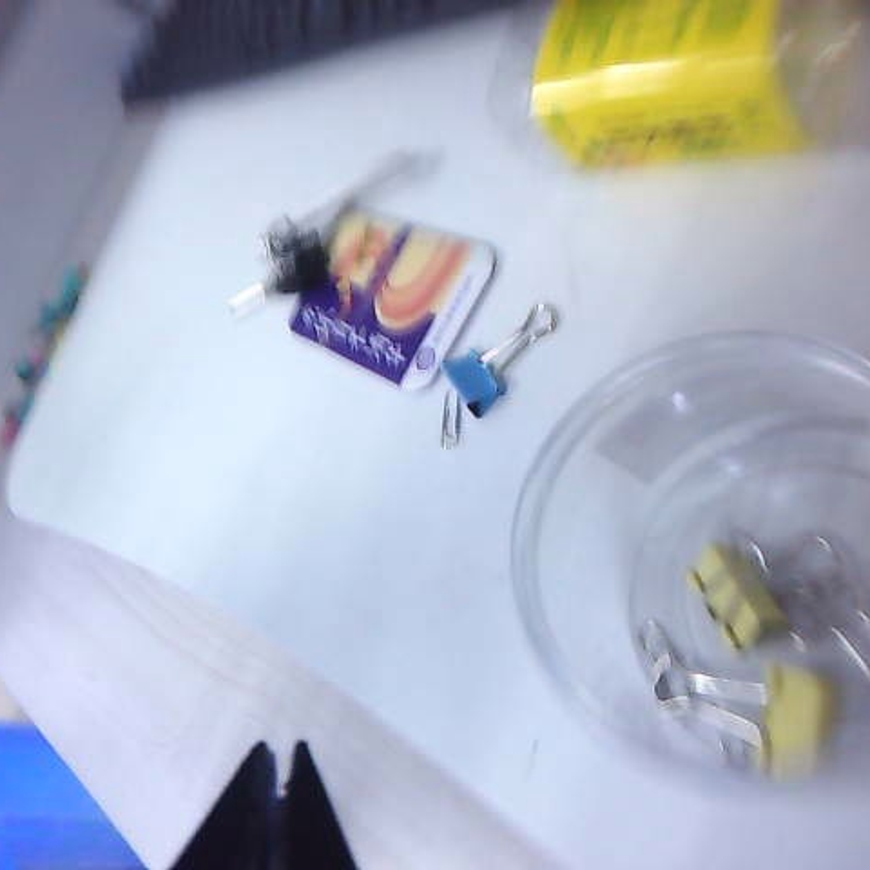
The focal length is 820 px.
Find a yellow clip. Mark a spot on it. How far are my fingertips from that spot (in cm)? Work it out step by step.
Where the fingertips would meet: at (286, 753), depth ~ 9.6 cm
Yellow clip: at (745, 611), depth ~ 22.3 cm
Ahead = object depth - fingertip depth = 22.3 - 9.6 = 12.7 cm
Right of the fingertips ~ 11.2 cm
Down from the fingertips ~ 1.1 cm
Straight-line distance = sqrt(ahead**2 + right**2 + down**2) = sqrt(12.7**2 + 11.2**2 + 1.1**2) = 17.0 cm
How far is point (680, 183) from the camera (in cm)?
29.9
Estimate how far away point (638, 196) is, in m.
0.31
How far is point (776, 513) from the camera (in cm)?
23.6
